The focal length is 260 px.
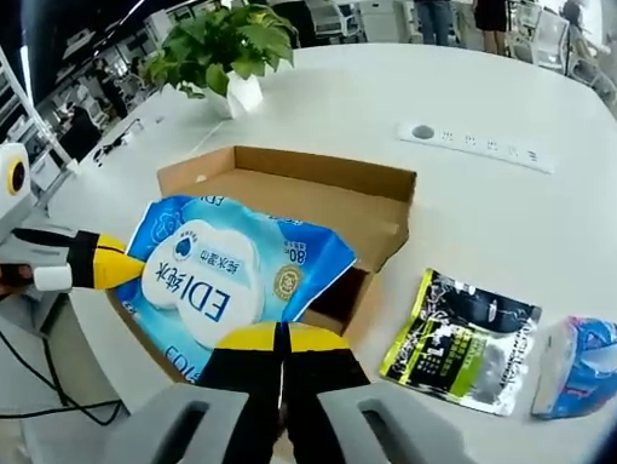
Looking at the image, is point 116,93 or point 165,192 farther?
point 116,93

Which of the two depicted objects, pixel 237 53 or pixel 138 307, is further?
pixel 237 53

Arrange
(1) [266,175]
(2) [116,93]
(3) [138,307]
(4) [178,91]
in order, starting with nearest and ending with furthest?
(3) [138,307]
(1) [266,175]
(4) [178,91]
(2) [116,93]

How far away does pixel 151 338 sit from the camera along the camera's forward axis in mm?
136

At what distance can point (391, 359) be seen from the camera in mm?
214

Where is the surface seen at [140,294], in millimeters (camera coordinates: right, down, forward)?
(-125, 51, 159)

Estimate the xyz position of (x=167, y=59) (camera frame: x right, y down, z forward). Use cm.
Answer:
(-31.9, -39.6, 42.4)

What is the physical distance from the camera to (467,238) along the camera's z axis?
26.4 cm

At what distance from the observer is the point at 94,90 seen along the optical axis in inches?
139.24

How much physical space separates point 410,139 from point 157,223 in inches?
15.22

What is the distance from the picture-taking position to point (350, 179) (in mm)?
326

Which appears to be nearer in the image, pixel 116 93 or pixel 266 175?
pixel 266 175

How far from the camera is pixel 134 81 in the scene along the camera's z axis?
393.4 cm

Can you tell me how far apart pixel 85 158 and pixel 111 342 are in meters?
1.382

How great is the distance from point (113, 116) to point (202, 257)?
579.7cm

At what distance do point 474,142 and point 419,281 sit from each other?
0.272 metres

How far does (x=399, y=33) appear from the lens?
209.8 cm

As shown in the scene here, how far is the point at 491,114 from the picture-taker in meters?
0.371

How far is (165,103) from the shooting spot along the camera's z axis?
978mm

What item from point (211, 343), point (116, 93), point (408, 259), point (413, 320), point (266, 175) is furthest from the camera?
point (116, 93)

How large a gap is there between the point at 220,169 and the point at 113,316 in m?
0.321

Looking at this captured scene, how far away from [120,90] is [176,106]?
16.966ft

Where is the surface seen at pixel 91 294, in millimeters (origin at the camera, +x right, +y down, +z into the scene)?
(-425, 139, 360)
